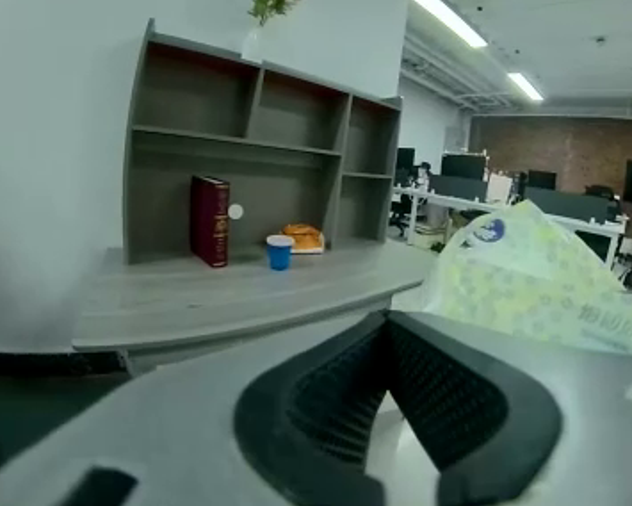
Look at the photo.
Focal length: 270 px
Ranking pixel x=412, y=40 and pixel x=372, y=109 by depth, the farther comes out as pixel x=412, y=40.
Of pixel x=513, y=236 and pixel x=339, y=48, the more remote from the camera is pixel x=339, y=48.
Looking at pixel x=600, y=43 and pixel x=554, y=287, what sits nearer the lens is pixel x=554, y=287.
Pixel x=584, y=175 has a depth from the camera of 322.8 cm.
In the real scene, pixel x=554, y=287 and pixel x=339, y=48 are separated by 107.3 cm, point to point.
